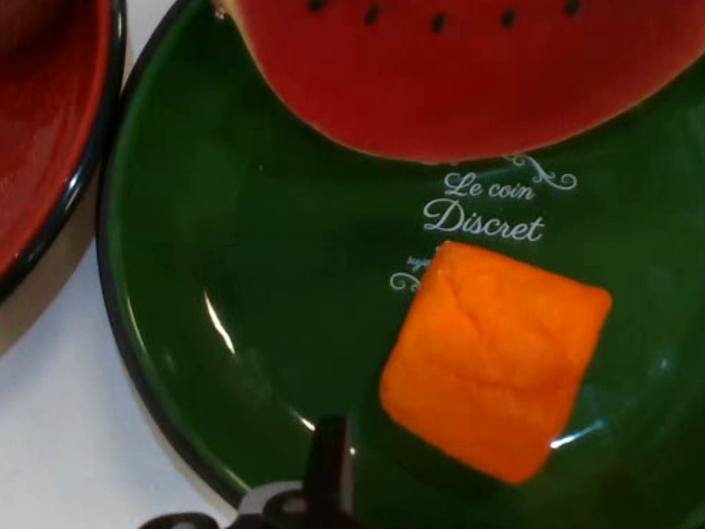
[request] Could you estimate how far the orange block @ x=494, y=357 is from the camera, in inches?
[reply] Roughly 8.6 in from the viewpoint.
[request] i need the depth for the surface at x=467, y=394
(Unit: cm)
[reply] About 21.8 cm from the camera.
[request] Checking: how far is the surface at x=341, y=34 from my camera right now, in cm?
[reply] Maybe 23.4 cm.
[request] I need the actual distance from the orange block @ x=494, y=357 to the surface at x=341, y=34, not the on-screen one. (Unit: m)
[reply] The distance is about 0.095 m.
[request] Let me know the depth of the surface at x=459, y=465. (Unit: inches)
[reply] It's about 10.3 in away.
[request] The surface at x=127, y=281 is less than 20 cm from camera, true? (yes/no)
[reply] no
